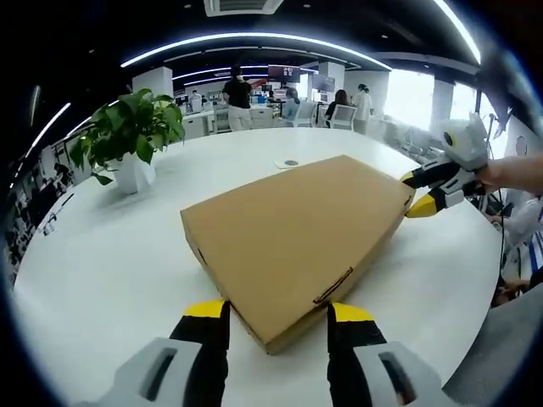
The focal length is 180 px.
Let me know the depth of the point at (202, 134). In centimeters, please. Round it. 251 centimeters
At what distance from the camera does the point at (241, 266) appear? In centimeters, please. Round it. 11 centimeters
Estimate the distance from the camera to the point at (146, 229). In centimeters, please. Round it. 28 centimeters
